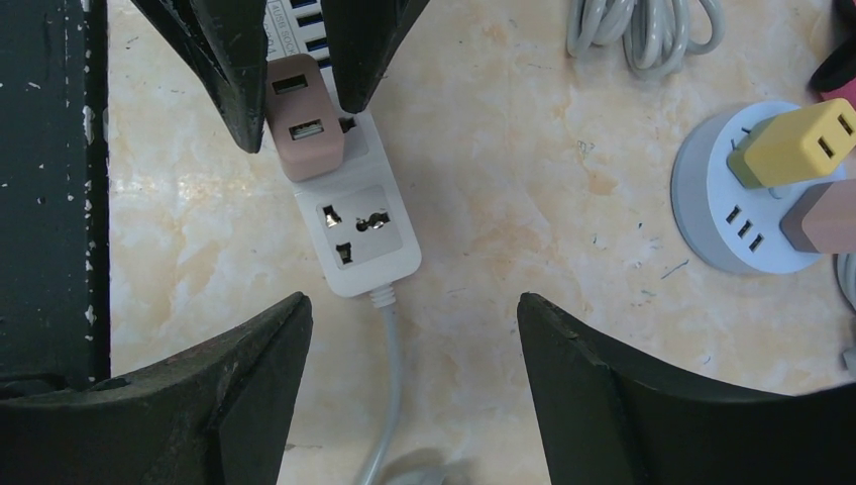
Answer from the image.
If I'm facing the camera, should I look to my left or right of the yellow plug to find the white power strip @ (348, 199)?
right
Which side should I shove the yellow plug from, right or left, so it slides out of the frame across the more distant side edge?
right
